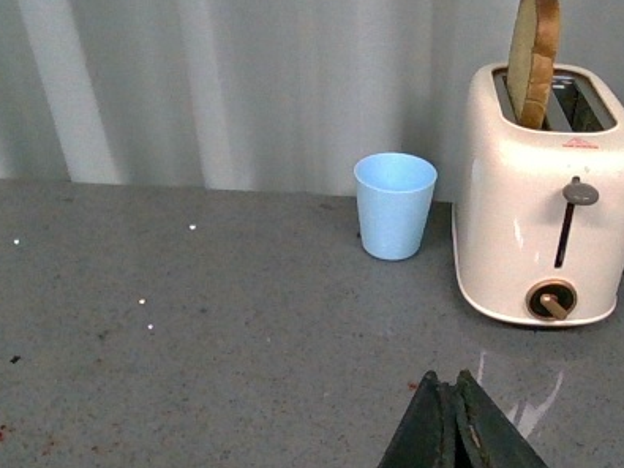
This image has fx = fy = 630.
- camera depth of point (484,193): 18.3 inches.
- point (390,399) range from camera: 17.7 inches.
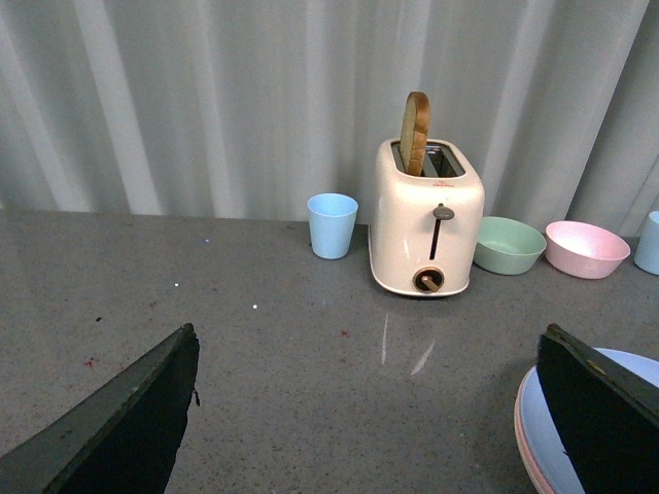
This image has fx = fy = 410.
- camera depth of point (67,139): 27.4 inches.
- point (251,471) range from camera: 13.7 inches.
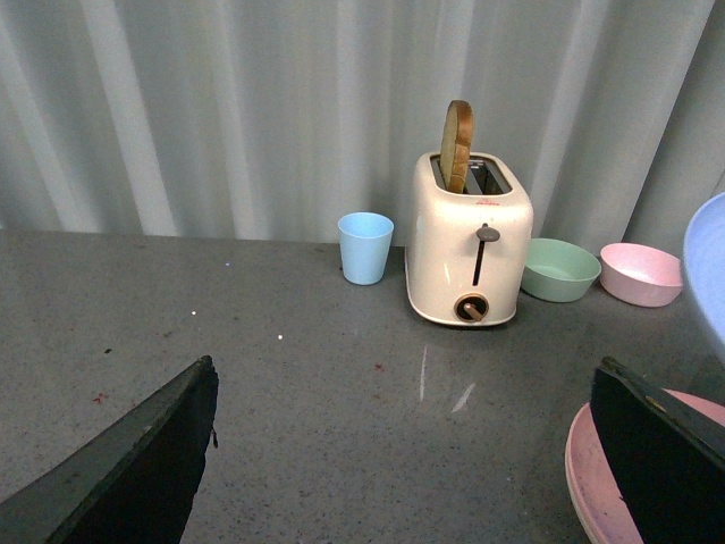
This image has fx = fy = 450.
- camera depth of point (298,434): 16.4 inches.
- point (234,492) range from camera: 14.4 inches.
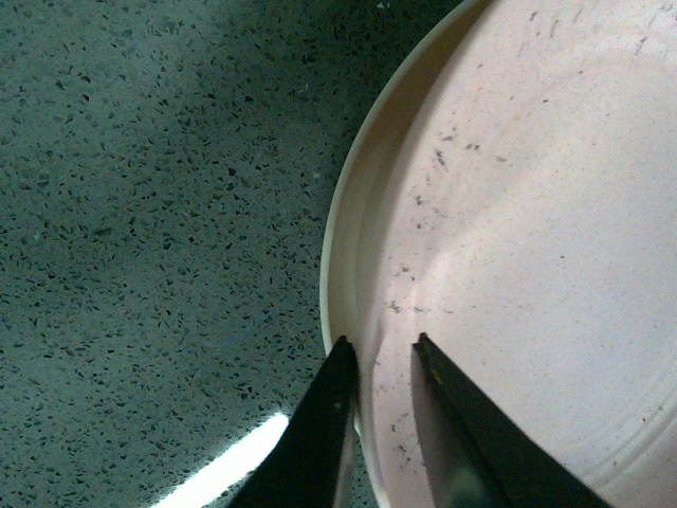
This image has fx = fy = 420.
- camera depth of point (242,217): 6.1 inches.
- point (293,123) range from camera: 5.9 inches.
